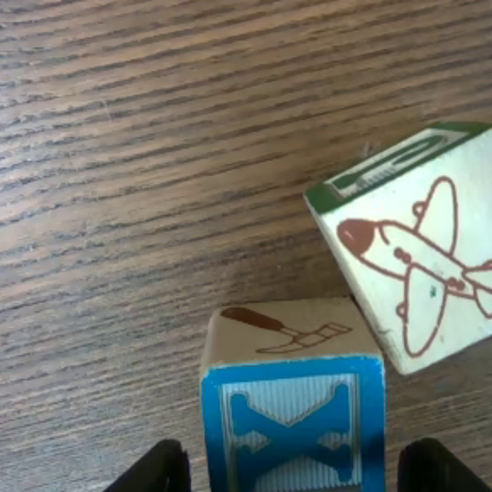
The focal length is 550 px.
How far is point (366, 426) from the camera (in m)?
0.091
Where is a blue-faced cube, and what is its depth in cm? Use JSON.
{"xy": [293, 371], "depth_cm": 8.7}
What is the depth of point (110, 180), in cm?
10.8
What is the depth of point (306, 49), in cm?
10.3
